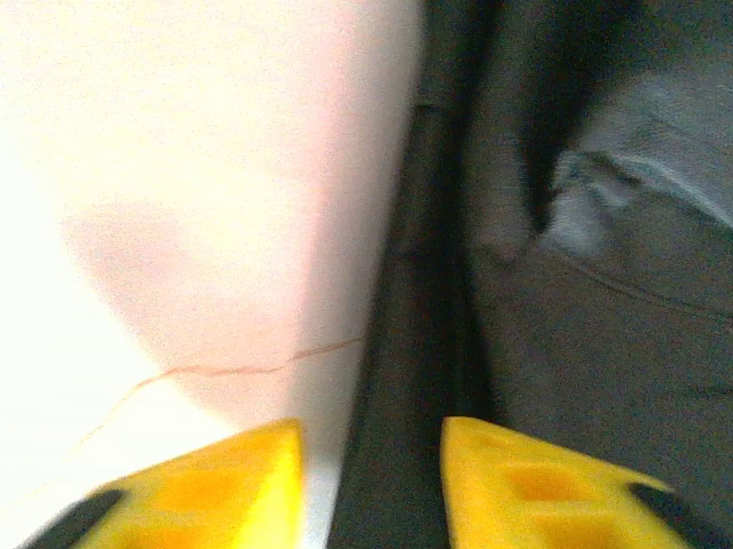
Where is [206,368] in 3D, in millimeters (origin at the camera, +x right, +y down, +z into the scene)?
(-48, 29, 133)

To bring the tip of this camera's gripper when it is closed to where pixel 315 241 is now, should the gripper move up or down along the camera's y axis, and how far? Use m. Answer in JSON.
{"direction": "up", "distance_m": 0.045}

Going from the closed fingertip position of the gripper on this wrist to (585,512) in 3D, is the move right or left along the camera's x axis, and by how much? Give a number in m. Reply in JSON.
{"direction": "right", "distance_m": 0.027}

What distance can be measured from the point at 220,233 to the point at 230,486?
0.260 ft

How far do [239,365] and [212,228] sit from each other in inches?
1.66

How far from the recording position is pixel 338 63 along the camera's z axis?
0.480 ft

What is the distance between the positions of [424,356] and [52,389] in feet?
0.33

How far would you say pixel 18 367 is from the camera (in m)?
0.11

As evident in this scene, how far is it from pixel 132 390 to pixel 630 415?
0.520 ft

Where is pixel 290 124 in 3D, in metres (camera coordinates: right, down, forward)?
(-0.024, -0.046, 0.140)

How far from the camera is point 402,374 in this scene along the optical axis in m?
0.13

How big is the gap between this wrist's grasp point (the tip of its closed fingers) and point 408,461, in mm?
40

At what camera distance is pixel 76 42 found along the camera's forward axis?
0.11 meters

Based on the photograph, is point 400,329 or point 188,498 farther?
point 400,329

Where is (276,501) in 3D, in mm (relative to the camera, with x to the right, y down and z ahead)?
(-15, 37, 72)

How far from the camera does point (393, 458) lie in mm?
127

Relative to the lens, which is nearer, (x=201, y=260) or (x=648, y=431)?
(x=201, y=260)

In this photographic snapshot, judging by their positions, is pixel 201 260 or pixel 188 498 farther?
pixel 201 260

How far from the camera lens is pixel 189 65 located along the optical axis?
125 mm

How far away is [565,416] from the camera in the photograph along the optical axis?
0.15 metres

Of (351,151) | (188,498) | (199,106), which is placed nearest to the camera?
(188,498)

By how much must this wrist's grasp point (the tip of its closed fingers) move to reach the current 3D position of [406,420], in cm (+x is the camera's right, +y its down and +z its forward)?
(0.9, 0.8, 3.6)

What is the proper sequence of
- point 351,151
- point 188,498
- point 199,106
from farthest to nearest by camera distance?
1. point 351,151
2. point 199,106
3. point 188,498

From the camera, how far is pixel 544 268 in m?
0.14

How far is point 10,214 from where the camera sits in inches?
4.26

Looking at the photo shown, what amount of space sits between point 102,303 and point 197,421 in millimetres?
43

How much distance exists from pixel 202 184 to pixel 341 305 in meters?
0.06
